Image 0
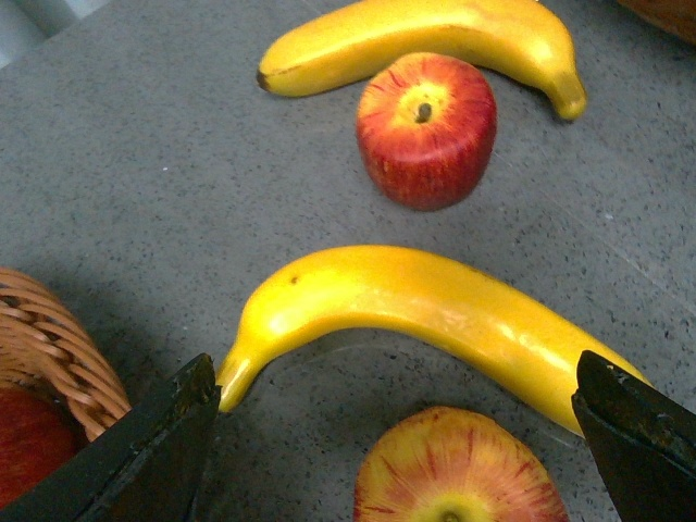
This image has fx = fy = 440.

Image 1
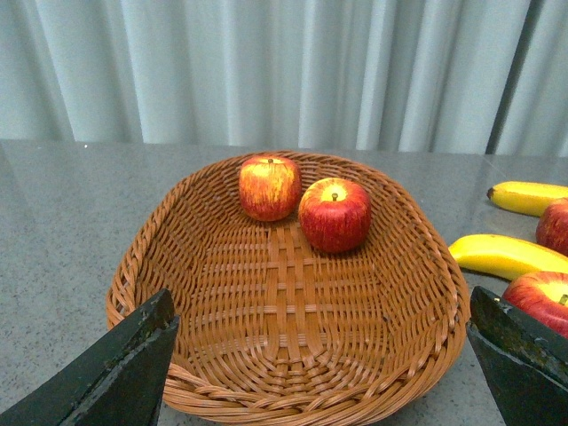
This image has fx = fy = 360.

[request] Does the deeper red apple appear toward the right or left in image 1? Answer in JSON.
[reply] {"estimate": "right"}
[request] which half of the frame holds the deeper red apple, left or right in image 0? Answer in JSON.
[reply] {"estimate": "left"}
